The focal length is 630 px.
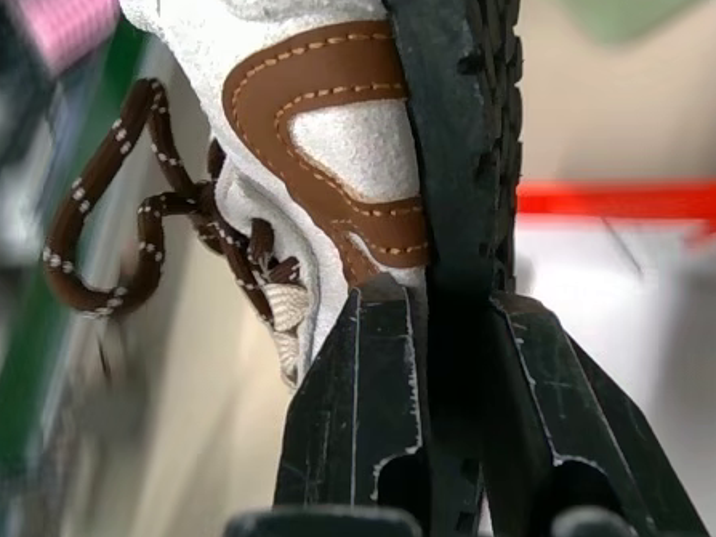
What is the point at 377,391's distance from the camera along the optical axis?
69mm

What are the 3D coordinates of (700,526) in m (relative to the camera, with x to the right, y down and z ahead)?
(0.035, 0.026, 0.062)

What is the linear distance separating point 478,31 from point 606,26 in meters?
0.25

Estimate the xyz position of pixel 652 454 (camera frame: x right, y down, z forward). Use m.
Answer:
(0.031, 0.020, 0.065)

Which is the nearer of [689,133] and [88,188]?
[88,188]

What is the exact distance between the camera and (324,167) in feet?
0.31

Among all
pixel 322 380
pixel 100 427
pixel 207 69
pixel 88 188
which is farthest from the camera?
pixel 100 427

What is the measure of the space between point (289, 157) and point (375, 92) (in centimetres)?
1.7

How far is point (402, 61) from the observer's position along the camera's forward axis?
85mm

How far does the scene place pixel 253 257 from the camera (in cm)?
14.4

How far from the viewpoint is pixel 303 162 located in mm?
95

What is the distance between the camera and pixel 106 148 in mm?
151

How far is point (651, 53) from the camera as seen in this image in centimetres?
31.2

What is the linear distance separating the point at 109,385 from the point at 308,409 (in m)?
0.42

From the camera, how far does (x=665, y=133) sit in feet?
0.95

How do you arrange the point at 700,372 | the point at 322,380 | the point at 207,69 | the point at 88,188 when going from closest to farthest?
the point at 322,380, the point at 207,69, the point at 88,188, the point at 700,372

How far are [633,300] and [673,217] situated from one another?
6.0 cm

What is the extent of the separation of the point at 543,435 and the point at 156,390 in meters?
0.41

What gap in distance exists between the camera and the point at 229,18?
92mm

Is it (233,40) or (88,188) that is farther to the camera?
(88,188)

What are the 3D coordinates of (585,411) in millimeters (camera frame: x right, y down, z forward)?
(25, 16, 68)

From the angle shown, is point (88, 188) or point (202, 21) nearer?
point (202, 21)
